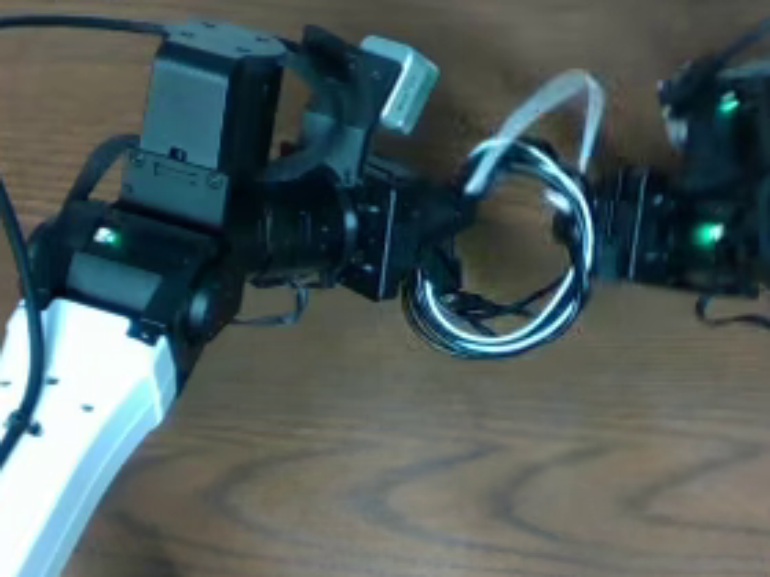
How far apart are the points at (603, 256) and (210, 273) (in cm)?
28.8
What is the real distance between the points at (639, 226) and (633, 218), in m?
0.022
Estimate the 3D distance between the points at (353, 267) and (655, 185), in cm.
18.9
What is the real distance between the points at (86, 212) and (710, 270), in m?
0.356
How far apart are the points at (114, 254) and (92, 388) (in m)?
0.065
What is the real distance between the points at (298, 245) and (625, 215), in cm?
21.6
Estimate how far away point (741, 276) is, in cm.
69.4
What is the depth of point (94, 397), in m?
0.487
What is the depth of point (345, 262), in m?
0.656
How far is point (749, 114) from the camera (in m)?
0.640
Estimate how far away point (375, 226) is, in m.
0.641
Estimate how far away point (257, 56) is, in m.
0.560
